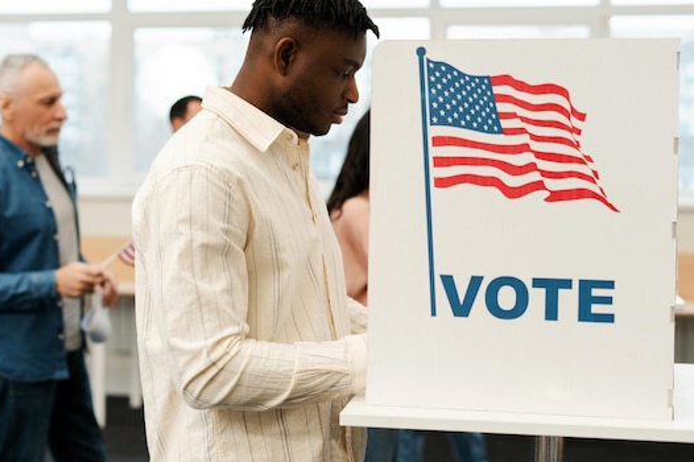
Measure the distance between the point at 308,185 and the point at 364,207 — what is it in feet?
5.14

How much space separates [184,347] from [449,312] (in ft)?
1.13

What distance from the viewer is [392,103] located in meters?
1.40

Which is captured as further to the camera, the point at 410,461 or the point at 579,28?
the point at 579,28

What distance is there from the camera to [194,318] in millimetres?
1408

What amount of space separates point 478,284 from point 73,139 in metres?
5.69

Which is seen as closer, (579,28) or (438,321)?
(438,321)

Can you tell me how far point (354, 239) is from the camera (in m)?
3.23

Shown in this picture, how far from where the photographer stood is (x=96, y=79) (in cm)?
666

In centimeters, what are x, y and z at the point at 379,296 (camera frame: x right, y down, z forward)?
(4, 8, 141)

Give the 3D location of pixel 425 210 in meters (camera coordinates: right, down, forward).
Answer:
(0.10, -0.03, 1.39)

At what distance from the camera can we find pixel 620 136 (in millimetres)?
1357

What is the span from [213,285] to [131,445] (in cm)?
395

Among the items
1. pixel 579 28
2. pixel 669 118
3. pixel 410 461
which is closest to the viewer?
pixel 669 118

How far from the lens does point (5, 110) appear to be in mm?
2997

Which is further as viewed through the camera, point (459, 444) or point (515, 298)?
point (459, 444)

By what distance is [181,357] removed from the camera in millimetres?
1427

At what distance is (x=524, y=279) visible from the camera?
1.38m

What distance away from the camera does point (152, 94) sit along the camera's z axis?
21.6 ft

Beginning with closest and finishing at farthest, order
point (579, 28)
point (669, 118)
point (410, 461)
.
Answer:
point (669, 118) < point (410, 461) < point (579, 28)

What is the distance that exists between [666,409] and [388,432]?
6.99ft

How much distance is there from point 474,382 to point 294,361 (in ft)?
0.77

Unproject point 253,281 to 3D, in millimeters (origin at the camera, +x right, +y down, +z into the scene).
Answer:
(-128, 70, 1515)
